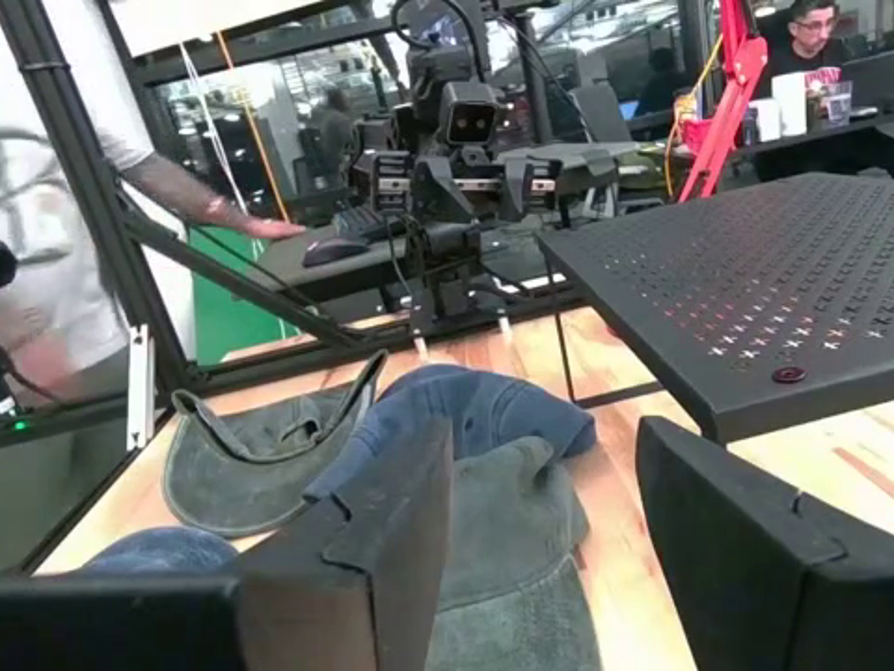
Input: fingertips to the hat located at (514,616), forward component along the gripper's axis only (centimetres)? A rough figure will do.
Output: Around 12 centimetres forward.
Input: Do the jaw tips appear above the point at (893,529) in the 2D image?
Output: Yes.
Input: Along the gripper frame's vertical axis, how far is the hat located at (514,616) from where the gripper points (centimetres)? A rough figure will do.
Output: Go 16 centimetres down.
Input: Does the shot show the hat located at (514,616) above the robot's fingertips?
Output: No.
